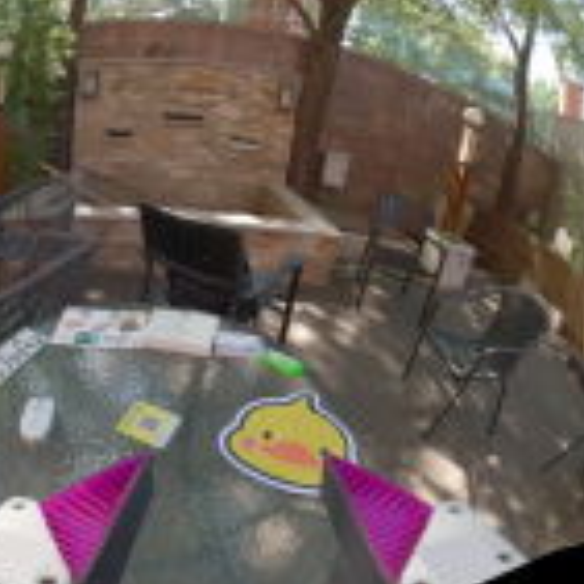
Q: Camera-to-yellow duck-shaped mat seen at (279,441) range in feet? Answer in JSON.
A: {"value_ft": 1.9}
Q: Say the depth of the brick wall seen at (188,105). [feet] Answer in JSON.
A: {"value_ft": 11.9}
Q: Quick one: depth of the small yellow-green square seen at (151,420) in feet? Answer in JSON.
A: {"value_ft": 1.8}
